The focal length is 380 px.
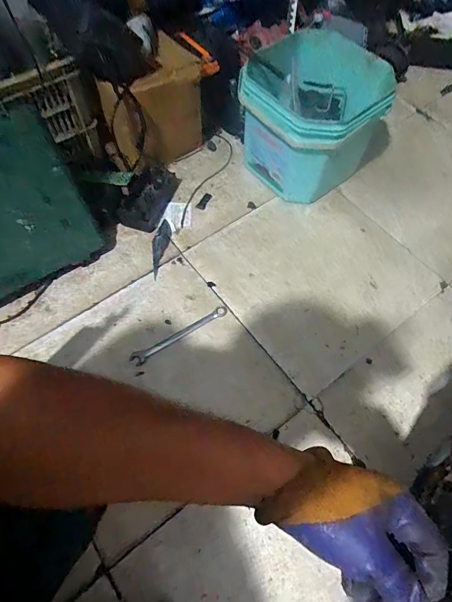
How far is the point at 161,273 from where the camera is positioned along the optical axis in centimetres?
79.1

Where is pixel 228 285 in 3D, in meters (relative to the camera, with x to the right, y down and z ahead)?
(0.006, -0.032, 0.778)

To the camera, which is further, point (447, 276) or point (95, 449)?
point (447, 276)

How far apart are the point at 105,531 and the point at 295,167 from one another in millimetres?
736

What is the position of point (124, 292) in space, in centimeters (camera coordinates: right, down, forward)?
(-20.7, -1.7, 76.5)

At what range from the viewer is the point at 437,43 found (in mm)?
1132

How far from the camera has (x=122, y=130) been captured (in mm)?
801

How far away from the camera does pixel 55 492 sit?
26.3 centimetres

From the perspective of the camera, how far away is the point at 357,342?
71.9 centimetres

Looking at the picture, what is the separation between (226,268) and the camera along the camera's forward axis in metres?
0.796

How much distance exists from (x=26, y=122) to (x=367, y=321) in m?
0.753

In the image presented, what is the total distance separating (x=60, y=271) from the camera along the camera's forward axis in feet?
2.459

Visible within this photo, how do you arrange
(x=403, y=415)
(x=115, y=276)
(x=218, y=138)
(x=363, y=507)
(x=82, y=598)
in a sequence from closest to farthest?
(x=363, y=507) → (x=82, y=598) → (x=403, y=415) → (x=115, y=276) → (x=218, y=138)

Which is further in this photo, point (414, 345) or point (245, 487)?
point (414, 345)

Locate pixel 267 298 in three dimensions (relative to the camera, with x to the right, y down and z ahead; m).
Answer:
(0.083, -0.006, 0.757)

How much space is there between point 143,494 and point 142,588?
38.7 centimetres

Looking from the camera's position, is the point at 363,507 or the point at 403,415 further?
the point at 403,415

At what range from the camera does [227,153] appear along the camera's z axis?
94.1 centimetres

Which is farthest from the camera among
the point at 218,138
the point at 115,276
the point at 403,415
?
the point at 218,138

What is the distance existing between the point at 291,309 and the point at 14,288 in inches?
20.89

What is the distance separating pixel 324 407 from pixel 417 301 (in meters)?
0.301

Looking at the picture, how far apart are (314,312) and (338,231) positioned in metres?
0.205

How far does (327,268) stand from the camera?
0.779m
